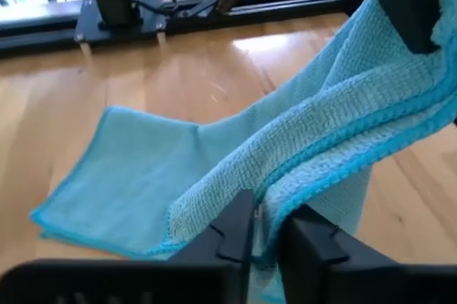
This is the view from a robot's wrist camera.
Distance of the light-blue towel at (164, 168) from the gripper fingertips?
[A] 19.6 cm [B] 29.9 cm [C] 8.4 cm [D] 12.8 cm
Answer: [A]
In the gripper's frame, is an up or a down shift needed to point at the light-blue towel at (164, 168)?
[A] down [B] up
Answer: [A]
